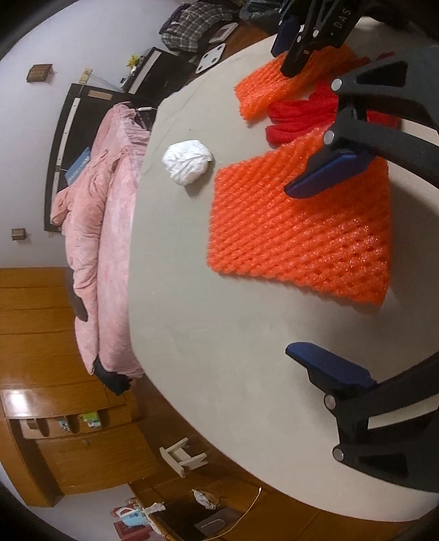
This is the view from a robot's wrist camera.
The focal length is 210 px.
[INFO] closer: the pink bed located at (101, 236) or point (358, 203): point (358, 203)
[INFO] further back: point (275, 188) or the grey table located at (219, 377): the grey table located at (219, 377)
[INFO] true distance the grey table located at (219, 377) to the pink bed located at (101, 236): 94cm
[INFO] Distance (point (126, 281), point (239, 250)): 50cm
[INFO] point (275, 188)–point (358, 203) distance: 6cm
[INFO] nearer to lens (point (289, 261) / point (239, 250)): point (289, 261)
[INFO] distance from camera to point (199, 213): 22cm
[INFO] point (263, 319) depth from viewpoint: 17cm
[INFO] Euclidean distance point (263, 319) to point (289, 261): 6cm
